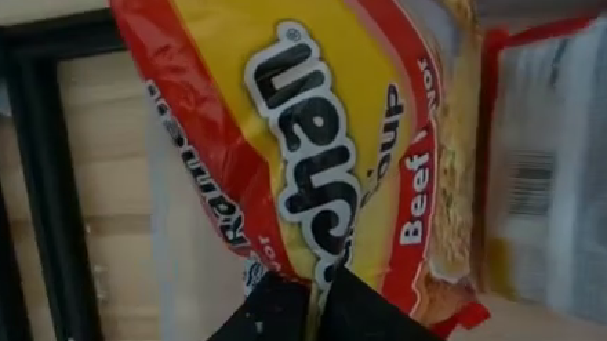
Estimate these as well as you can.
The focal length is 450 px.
nearer the camera? pixel (x=403, y=334) or pixel (x=7, y=171)
Tell me briefly.
pixel (x=403, y=334)
nearer the camera? pixel (x=232, y=13) or pixel (x=191, y=188)
Tell me briefly.
pixel (x=232, y=13)
nearer the camera? pixel (x=498, y=320) or pixel (x=175, y=69)
Tell me briefly.
pixel (x=175, y=69)
